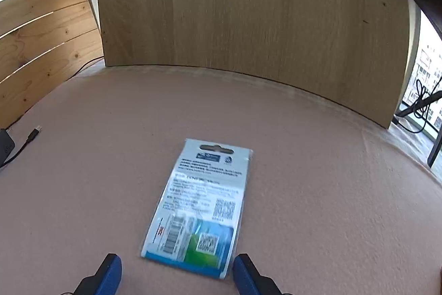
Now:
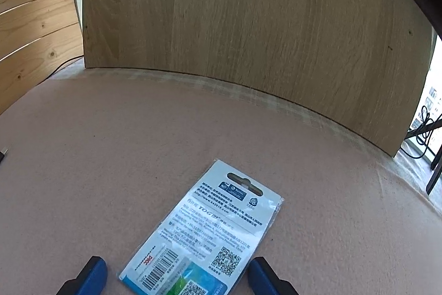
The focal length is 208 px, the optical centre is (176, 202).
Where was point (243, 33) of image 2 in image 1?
[231, 28]
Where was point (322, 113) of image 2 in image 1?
[309, 90]
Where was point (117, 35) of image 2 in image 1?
[130, 38]
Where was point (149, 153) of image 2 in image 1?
[150, 121]
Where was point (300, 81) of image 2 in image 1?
[285, 63]
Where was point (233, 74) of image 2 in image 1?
[226, 63]
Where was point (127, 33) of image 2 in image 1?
[139, 36]
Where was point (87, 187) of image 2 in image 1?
[103, 144]
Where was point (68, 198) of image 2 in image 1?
[88, 152]
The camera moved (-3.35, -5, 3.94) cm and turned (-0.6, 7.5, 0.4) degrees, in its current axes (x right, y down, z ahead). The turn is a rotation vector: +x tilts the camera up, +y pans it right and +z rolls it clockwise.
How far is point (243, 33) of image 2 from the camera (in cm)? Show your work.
Match in image 1: (231, 28)
Lens distortion: too large to triangulate
Estimated depth: about 18.7 cm
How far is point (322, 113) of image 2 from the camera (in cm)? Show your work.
Match in image 1: (309, 90)
Lens distortion: too large to triangulate
Estimated depth: about 21.2 cm
